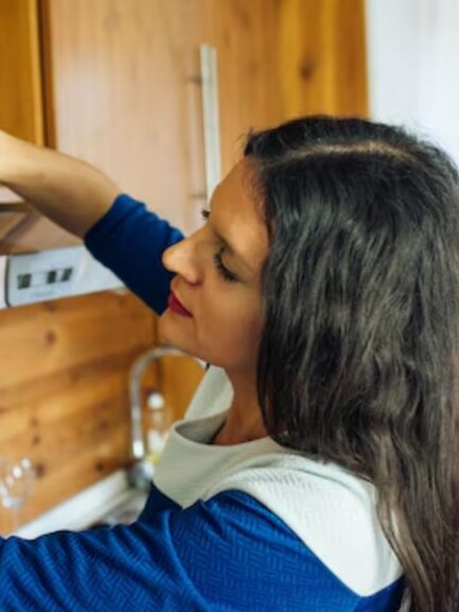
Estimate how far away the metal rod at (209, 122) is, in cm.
182.6
